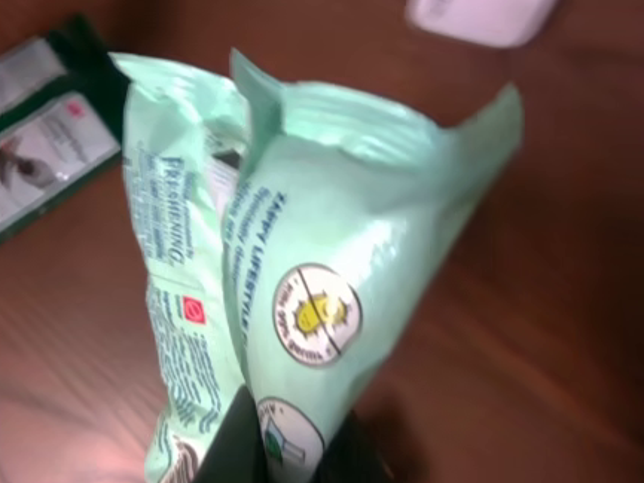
So how far away from us is the spot at (580, 150) in this picture, in cm? Roughly is fine. Say it as you would aloud.
thirty-seven centimetres

Give the depth of the spot at (622, 256) relative to the camera. (Unit: cm) Roughly is fine. Say it as you would aloud.
thirty-five centimetres

How far off is the spot at (332, 69) from whoever took this picture, in cm? Roughly is fine. Say it as you would aloud.
thirty-nine centimetres

From this vantage point, how far off is the spot at (481, 226), in cm? Roughly is fine. Say it as you would aloud.
thirty-six centimetres

